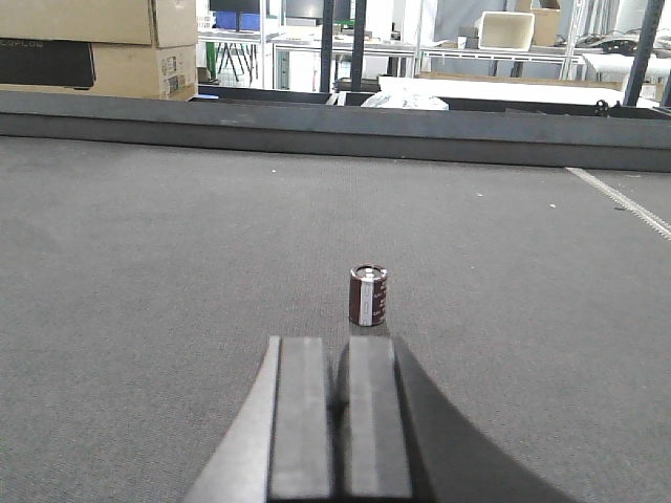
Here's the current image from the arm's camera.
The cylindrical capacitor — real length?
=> 4.8 cm
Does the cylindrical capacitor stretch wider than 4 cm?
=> no
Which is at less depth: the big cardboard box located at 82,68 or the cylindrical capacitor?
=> the cylindrical capacitor
